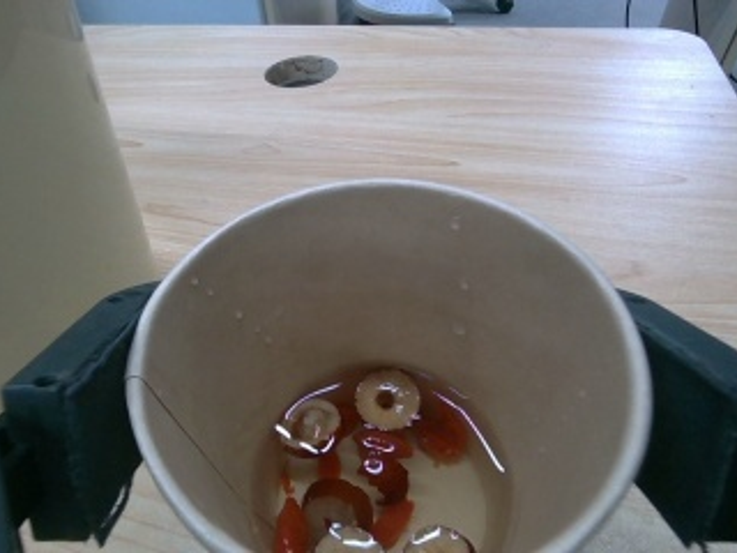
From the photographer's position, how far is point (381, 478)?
0.367ft

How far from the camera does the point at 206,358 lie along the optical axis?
0.09 m

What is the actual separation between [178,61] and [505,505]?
372mm

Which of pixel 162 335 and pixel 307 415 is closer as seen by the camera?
pixel 162 335

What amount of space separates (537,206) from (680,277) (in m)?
0.06

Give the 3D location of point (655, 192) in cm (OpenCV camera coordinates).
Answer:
(12.4, -3.7, 22.8)

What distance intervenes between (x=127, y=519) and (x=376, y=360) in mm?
82

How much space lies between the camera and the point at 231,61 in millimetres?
356

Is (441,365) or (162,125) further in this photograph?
(162,125)

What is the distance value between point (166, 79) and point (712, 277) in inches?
13.15

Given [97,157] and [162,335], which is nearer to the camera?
[162,335]

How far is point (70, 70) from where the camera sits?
0.12 metres

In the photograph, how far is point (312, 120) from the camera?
286 mm

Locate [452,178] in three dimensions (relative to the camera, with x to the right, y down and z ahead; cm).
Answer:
(3.9, -4.6, 24.1)

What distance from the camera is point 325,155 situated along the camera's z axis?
259mm

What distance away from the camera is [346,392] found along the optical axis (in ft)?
0.45

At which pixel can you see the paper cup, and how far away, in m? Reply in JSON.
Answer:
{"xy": [390, 369], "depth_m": 0.140}

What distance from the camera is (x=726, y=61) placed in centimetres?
128.6
